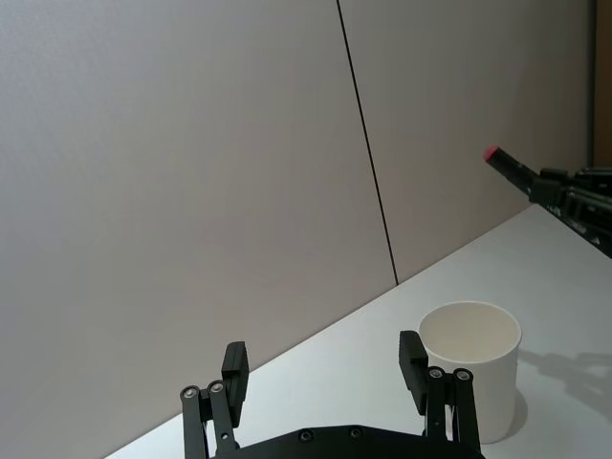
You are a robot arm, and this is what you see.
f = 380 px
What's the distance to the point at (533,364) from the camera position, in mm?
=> The point at (533,364) sits about 415 millimetres away.
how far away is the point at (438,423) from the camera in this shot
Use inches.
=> About 5.5 inches.
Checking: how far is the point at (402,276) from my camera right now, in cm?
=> Roughly 64.2 centimetres.
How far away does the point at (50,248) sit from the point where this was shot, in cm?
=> Around 38.8 centimetres.
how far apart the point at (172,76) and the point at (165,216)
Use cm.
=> Estimated: 15.8 centimetres.
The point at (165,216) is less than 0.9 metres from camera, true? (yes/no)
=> yes
